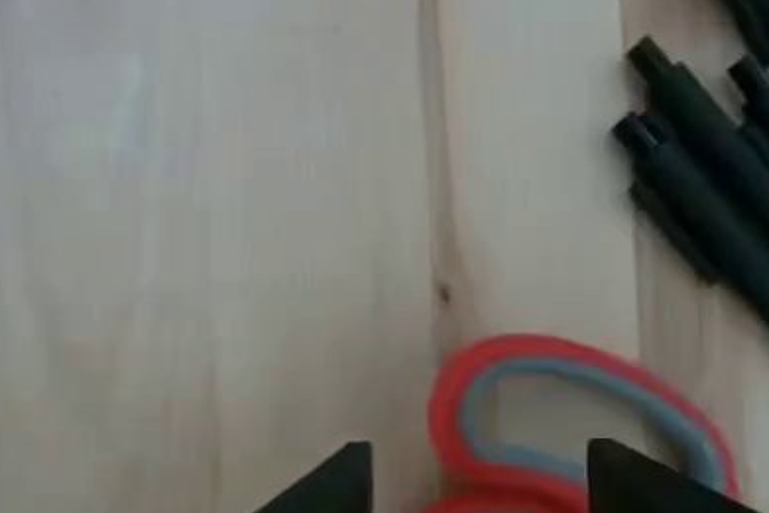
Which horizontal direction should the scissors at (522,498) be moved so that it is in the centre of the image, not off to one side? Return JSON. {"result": "left"}
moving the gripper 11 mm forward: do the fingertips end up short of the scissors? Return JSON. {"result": true}
